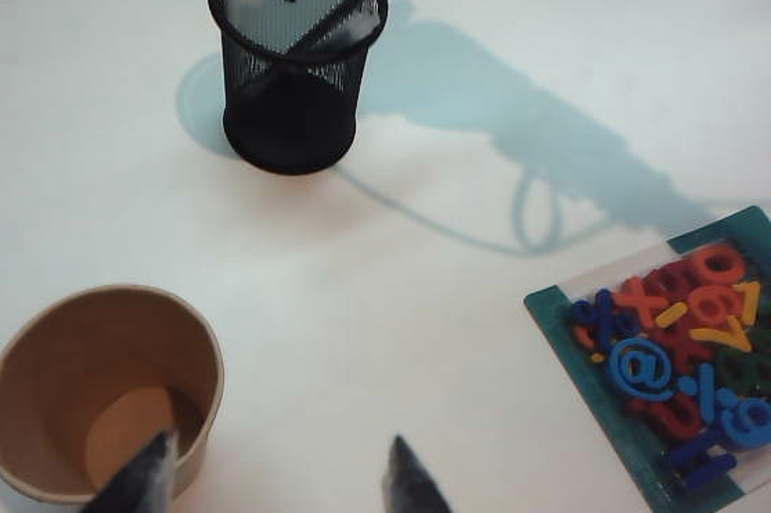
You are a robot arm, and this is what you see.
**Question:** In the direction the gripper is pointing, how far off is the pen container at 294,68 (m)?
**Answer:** 0.230 m

